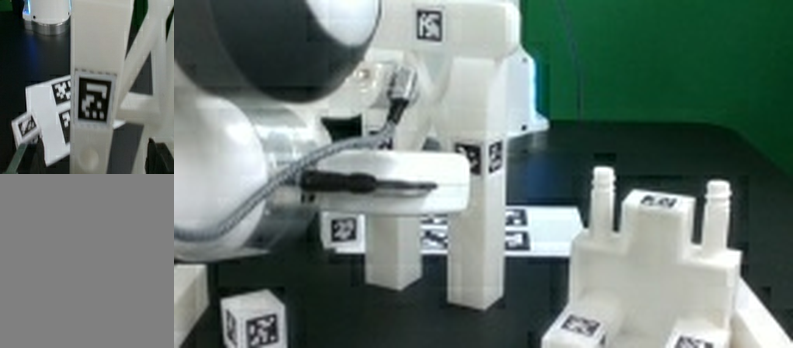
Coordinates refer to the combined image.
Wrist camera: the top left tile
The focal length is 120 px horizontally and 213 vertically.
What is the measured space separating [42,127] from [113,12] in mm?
185

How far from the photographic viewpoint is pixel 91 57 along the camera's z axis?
2.77 inches

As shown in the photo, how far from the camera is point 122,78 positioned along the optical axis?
0.277ft

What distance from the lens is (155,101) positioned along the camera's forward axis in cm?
9.5

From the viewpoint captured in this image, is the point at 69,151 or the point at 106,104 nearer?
the point at 106,104

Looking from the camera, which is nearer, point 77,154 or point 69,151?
point 77,154

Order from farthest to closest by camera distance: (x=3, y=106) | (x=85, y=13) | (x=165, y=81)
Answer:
(x=3, y=106) > (x=165, y=81) > (x=85, y=13)

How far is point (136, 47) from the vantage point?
82mm

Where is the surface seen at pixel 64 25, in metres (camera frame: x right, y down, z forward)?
(-0.084, -0.122, 0.440)

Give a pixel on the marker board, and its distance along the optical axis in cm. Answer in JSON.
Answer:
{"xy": [48, 109], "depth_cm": 23.4}

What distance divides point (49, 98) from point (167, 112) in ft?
0.693

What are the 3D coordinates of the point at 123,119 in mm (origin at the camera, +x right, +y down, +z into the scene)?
(27, 15, 95)

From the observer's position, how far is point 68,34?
436 millimetres

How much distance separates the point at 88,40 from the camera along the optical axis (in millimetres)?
67

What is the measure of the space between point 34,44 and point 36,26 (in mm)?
67

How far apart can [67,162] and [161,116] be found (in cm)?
13.3

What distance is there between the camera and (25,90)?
10.15 inches

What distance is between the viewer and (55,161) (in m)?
0.180
